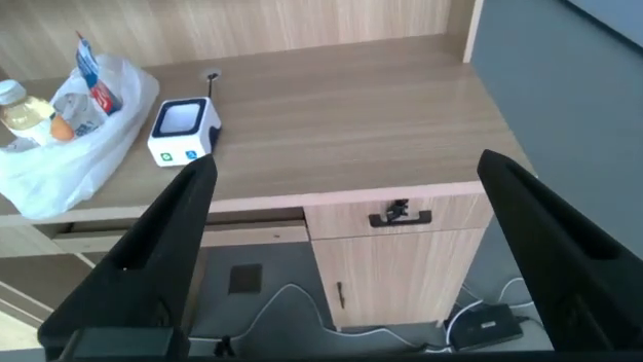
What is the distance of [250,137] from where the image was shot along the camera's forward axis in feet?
2.042

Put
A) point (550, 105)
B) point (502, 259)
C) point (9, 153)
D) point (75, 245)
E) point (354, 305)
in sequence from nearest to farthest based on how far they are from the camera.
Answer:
point (9, 153) < point (75, 245) < point (354, 305) < point (502, 259) < point (550, 105)

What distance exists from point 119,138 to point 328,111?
38.4 cm

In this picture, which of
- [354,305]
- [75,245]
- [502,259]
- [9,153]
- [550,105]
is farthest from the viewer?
[550,105]

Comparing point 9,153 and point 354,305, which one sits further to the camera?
point 354,305

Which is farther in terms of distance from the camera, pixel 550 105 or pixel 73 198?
pixel 550 105

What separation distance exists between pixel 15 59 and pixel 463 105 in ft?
3.511

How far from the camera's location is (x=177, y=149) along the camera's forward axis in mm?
564

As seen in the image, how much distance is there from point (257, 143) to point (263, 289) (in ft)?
2.179

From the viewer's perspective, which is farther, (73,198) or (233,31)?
(233,31)

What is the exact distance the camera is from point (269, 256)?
118.2 centimetres

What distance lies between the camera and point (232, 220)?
61.8 cm

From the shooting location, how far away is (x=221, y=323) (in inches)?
41.68

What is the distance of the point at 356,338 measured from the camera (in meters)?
0.998

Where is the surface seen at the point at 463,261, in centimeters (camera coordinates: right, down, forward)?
(30.3, 17.2, 71.7)

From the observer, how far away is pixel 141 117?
647mm

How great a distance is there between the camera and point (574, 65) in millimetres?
1793

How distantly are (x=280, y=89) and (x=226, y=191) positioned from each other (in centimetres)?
28.0

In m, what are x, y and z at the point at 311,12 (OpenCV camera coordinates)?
(-0.022, -0.379, 0.754)

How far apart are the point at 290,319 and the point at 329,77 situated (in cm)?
73.9

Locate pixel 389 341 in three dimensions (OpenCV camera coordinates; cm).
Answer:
(20.1, 47.5, 99.0)

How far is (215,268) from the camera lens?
46.18 inches

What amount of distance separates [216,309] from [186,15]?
859 mm
